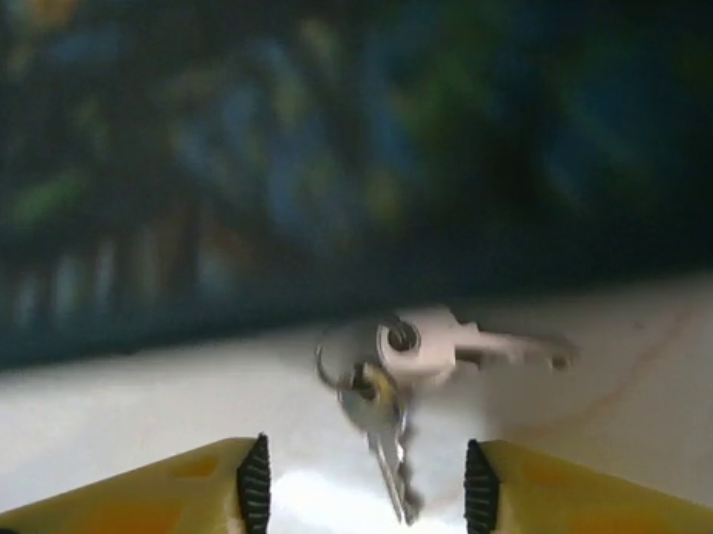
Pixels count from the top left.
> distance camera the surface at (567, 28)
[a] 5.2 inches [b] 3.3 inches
[b]
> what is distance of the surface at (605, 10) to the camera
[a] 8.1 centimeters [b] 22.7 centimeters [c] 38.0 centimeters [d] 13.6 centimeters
[a]
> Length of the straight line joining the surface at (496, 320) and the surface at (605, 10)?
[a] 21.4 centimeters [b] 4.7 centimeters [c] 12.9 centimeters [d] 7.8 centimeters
[b]
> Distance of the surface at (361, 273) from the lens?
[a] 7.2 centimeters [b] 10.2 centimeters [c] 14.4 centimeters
[b]
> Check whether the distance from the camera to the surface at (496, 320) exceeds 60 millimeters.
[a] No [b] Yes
[b]
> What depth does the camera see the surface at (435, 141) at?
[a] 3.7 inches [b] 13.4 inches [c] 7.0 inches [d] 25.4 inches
[a]
